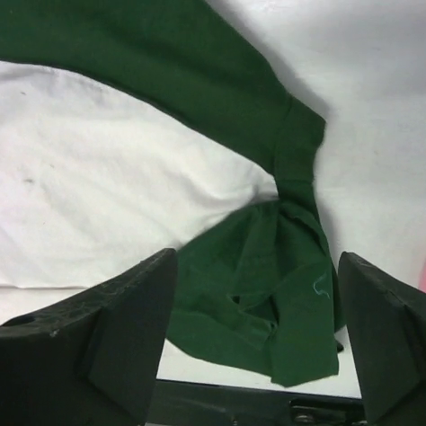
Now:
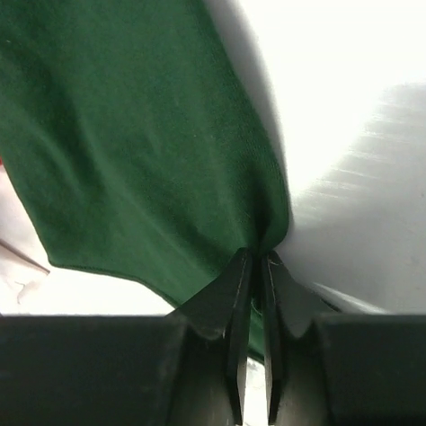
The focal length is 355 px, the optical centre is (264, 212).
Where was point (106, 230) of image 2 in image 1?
out of view
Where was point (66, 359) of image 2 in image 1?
on the gripper
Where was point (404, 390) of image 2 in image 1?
on the gripper
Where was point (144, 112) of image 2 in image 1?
out of view
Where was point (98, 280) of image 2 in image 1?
out of view
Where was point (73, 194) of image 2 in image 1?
out of view
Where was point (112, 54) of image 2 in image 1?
out of view
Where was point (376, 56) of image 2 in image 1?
out of view
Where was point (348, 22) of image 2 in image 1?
out of view
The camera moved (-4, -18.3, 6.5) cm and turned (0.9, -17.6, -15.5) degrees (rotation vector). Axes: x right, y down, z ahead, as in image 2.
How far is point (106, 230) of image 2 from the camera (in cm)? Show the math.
Same point in image 1: out of view, so can't triangulate
Depth ≈ 20.3 cm
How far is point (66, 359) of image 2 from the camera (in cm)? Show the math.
Same point in image 1: it moves with the camera, so can't triangulate
Depth ≈ 3.1 cm
